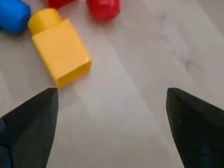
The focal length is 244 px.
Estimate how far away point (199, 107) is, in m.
0.082
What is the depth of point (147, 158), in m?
0.186
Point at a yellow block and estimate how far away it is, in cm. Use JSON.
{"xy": [59, 49], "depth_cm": 17.7}
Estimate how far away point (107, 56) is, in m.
0.209
